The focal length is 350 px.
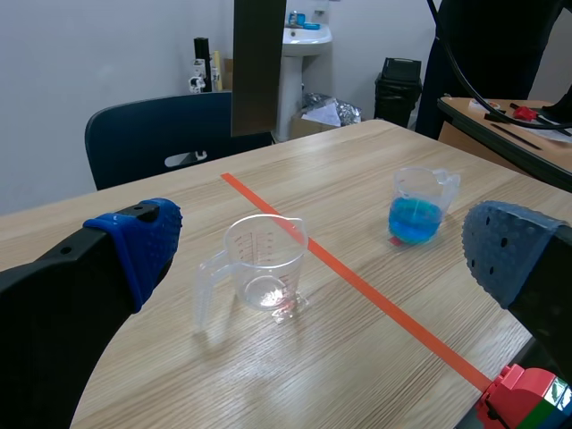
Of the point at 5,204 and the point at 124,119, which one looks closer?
the point at 124,119

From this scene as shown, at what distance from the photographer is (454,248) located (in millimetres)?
530

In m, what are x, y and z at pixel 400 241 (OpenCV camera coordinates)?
(0.171, 0.032, 0.538)

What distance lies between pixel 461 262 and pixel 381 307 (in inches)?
6.39

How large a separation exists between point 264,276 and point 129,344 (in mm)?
162

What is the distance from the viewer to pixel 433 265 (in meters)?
0.496

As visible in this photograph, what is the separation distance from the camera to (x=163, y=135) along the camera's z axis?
2.698ft

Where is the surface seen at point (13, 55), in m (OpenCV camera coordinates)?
(-0.783, -0.470, 0.992)

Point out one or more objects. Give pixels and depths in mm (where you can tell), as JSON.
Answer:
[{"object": "empty beaker", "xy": [266, 272]}, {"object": "blue beaker", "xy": [418, 209]}, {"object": "plate", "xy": [259, 63], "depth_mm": 287}]

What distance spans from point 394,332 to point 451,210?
12.28 inches

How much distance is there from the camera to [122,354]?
1.177 feet

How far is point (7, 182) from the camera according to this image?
1.054m

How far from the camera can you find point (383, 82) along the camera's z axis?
97.61 inches

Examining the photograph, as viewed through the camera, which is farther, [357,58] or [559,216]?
[357,58]

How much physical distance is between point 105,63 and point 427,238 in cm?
137.5

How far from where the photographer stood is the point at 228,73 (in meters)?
2.627

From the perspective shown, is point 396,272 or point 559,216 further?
point 559,216

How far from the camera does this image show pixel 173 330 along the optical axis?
387 millimetres
